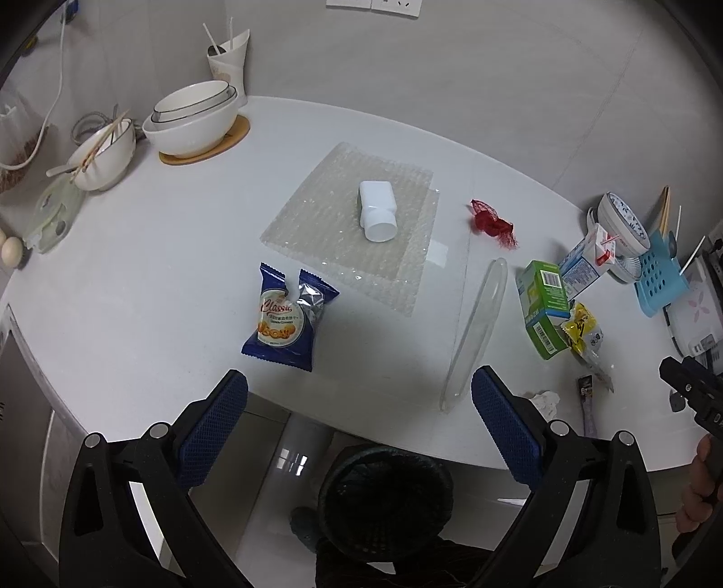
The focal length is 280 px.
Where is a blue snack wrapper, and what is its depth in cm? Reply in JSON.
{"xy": [283, 316], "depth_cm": 24.8}
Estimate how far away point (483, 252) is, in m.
0.347
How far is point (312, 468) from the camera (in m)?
0.847
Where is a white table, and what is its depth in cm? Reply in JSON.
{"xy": [135, 289], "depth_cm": 25.7}
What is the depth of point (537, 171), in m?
0.456
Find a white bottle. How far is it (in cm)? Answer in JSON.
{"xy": [377, 210], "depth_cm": 29.5}
